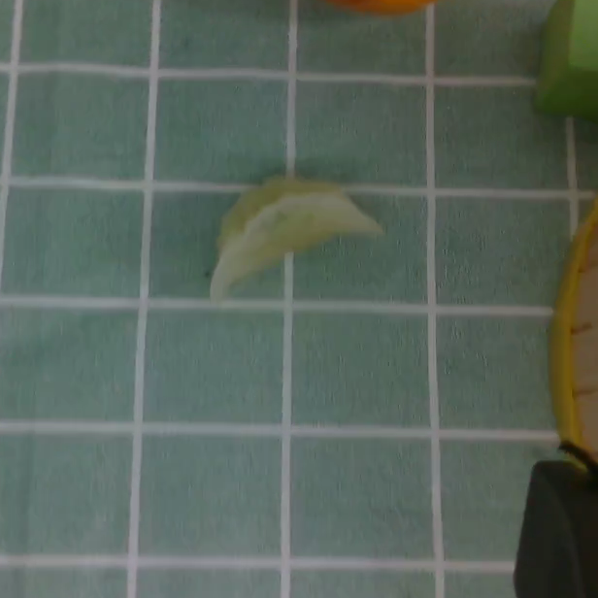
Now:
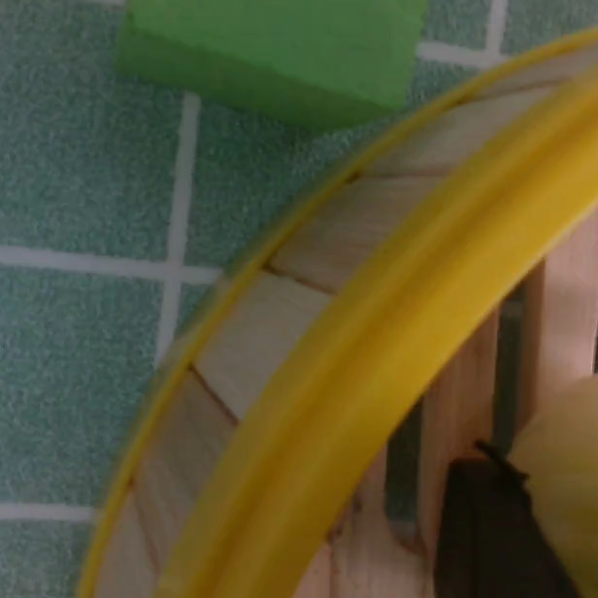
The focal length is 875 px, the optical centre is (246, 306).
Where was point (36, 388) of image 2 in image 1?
[521, 251]
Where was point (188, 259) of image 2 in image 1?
[580, 189]
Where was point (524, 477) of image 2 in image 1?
on the gripper
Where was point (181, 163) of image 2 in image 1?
[570, 149]
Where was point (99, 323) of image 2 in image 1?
[544, 221]
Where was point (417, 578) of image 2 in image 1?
out of view
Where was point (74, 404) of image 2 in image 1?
[538, 257]
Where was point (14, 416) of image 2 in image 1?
[513, 263]
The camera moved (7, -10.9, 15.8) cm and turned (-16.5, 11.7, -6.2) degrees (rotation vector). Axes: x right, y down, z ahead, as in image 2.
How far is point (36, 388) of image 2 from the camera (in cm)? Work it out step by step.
In image 1: (521, 251)
Lens distortion: small
Without the rotation = (521, 251) rotated by (16.5, -11.7, 6.2) degrees = (361, 16)
Shift in y = 16 - 388 = -372 px
Pixels from centre = 16 - 306 = -290 px
Depth = (focal length * move down - pixels from centre * move ahead) / shift = (875 * (-10.9) - (-290) * 15.8) / (-372) = (-9537.5 - (-4582)) / (-372) = -4955.5 / (-372) = 13.3 cm
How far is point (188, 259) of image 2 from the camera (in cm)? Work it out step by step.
In image 1: (580, 189)
Lens distortion: small
Without the rotation = (580, 189) rotated by (16.5, -11.7, 6.2) degrees = (429, -41)
Shift in y = -41 - 259 = -300 px
Pixels from centre = -41 - 306 = -347 px
Depth = (focal length * move down - pixels from centre * move ahead) / shift = (875 * (-10.9) - (-347) * 15.8) / (-300) = (-9537.5 - (-5482.6)) / (-300) = -4054.9 / (-300) = 13.5 cm
